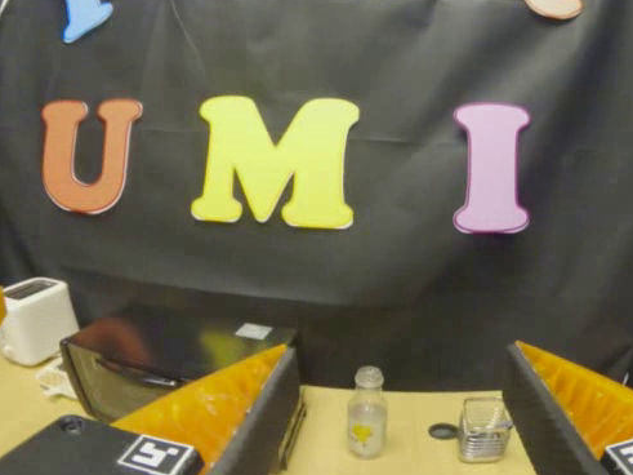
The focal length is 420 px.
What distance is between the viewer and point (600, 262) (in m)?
0.750

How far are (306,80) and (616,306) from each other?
35.83 inches

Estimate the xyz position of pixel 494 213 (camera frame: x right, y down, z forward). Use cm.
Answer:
(36.1, -5.1, 78.9)

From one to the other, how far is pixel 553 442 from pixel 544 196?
81.3 cm

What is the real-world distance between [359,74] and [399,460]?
0.834 metres

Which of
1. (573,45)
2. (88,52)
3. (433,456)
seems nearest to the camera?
(433,456)

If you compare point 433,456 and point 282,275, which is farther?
point 282,275

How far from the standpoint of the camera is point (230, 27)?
81.9 cm

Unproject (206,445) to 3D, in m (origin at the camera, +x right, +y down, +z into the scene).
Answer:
(-0.031, 0.061, 0.092)

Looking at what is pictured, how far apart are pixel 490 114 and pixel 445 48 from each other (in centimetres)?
19.2

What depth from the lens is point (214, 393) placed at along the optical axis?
12.1 cm

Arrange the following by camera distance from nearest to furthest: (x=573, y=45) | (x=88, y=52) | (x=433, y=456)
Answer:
(x=433, y=456), (x=573, y=45), (x=88, y=52)

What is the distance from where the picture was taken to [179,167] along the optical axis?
0.847 m

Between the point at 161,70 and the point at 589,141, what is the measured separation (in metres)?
0.971

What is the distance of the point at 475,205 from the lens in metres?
0.795

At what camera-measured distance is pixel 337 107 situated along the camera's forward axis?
824mm

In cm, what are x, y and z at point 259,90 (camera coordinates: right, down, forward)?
(-13.2, -35.1, 83.9)

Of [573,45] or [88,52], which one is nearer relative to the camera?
[573,45]

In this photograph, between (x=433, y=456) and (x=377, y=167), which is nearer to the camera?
(x=433, y=456)

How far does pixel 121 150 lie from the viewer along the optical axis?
85.6 centimetres

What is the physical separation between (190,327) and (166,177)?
36.8 cm

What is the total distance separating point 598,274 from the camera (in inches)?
29.64

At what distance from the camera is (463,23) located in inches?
29.51
